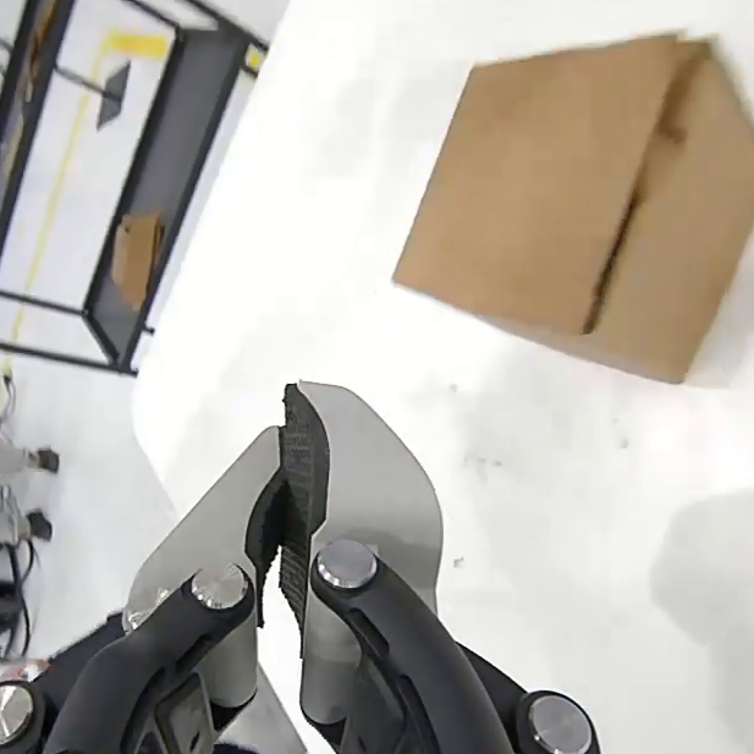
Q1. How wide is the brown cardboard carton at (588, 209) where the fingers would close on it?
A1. Close to 0.110 meters.

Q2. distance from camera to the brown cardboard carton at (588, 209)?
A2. 0.157 meters or so.

